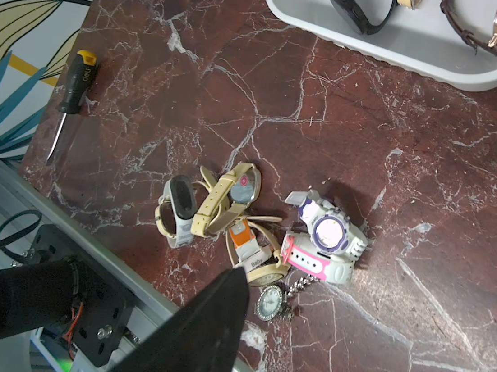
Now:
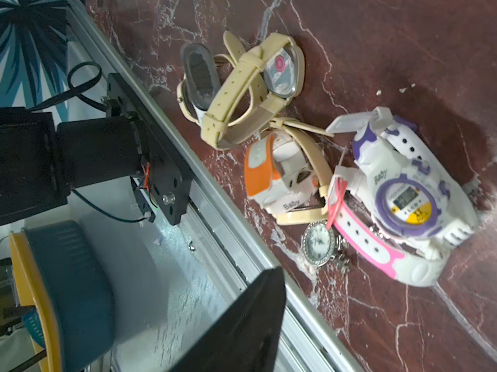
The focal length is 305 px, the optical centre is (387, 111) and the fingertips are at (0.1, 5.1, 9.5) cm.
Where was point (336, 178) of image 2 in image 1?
[287, 236]
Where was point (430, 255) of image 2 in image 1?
[343, 261]
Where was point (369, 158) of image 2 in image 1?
[308, 213]
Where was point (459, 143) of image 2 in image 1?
[355, 204]
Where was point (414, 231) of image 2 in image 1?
[334, 247]
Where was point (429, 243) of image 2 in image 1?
[342, 255]
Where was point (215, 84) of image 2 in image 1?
[193, 200]
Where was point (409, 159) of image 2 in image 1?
[329, 208]
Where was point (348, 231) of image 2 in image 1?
[297, 261]
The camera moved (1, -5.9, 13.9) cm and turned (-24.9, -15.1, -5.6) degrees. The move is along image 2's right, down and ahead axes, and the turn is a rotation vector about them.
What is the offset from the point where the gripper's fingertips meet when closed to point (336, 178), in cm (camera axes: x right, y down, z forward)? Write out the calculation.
Same point in image 1: (287, 236)
Lens distortion: small, but non-square pixels can throw off triangulation
Depth by eye ≈ 15.1 cm
Right of the camera ≈ -2.6 cm
Down from the camera ≈ 3.1 cm
Offset = (right, down, depth) - fingertips = (-2.6, 3.1, 15.1) - (0.1, 5.1, 9.5) = (-2.7, -2.0, 5.6) cm
Would the fingertips close on that exact spot? no
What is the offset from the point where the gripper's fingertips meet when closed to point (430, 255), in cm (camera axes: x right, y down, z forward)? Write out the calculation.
Same point in image 1: (343, 261)
Lens distortion: small
Without the rotation = (343, 261) rotated by (24.9, 15.1, 5.6) degrees = (419, 116)
Parallax in y = 116 - 255 = -139 px
Pixels from centre = 116 - 111 = 5 px
Depth = (focal length * move down - pixels from centre * move ahead) / parallax = (305 * (-5.9) - 5 * 13.9) / (-139) = (-1799.5 - 69.5) / (-139) = -1869 / (-139) = 13.4 cm
Right of the camera ≈ 1.9 cm
Down from the camera ≈ 6.0 cm
Offset = (right, down, depth) - fingertips = (1.9, 6.0, 13.4) - (0.1, 5.1, 9.5) = (1.8, 0.9, 3.9) cm
Would the fingertips close on that exact spot? no
